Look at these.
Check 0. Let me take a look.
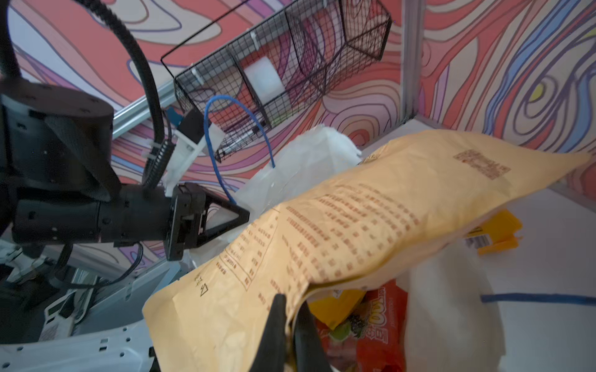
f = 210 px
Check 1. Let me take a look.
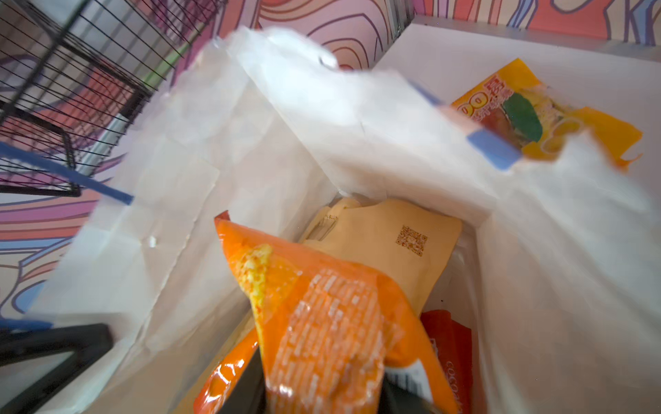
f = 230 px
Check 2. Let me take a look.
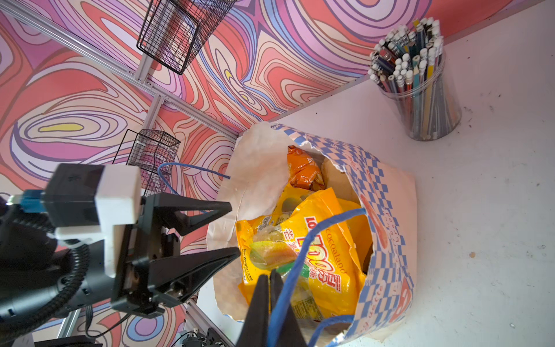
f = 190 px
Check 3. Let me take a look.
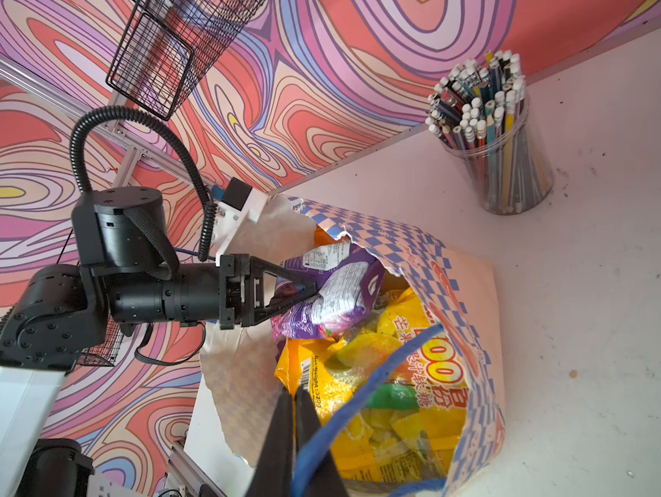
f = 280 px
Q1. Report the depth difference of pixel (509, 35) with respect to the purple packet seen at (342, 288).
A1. roughly 162mm

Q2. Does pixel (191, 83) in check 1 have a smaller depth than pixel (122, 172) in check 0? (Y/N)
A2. Y

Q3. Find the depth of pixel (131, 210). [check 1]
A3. roughly 129mm

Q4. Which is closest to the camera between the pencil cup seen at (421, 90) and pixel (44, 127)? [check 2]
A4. the pencil cup seen at (421, 90)

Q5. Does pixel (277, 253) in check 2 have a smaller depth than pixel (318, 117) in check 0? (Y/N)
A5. Y

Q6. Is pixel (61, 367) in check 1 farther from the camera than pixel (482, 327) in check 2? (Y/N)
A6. N

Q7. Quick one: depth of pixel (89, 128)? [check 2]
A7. roughly 668mm

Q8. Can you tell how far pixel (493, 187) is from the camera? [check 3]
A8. roughly 379mm

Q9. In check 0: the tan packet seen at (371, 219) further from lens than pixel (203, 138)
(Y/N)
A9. N

